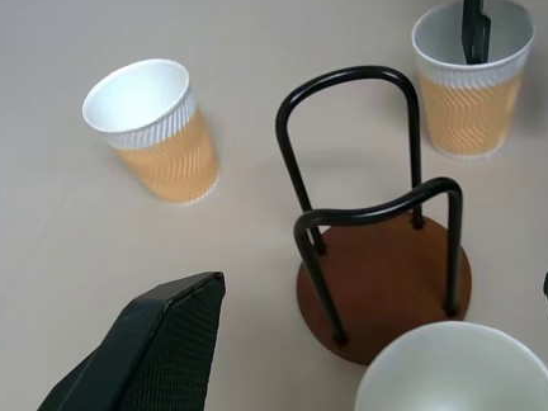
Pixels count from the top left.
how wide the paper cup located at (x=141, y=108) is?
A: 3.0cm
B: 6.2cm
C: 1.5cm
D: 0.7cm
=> B
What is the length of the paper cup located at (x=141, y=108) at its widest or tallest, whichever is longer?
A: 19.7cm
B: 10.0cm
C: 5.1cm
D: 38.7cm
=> B
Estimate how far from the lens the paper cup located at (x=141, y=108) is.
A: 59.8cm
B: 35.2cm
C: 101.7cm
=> B
